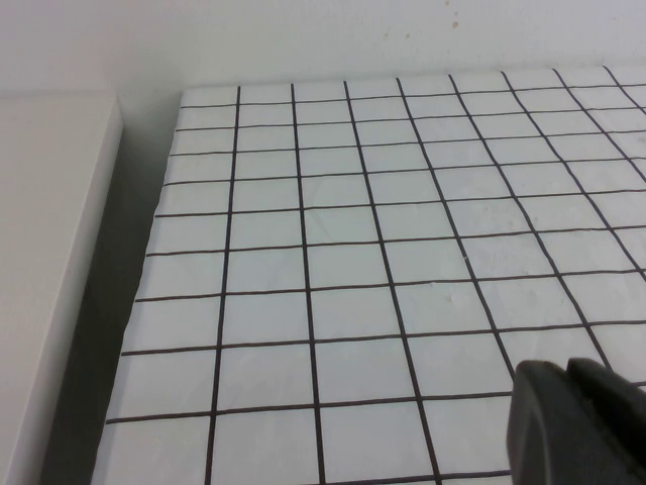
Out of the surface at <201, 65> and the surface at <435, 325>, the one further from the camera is the surface at <201, 65>.
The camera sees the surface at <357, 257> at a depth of 396 mm.
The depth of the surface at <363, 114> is 552 mm.
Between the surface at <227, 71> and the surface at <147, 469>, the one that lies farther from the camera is the surface at <227, 71>.
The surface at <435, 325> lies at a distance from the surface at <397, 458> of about 88 mm.
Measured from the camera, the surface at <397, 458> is 283 mm away.
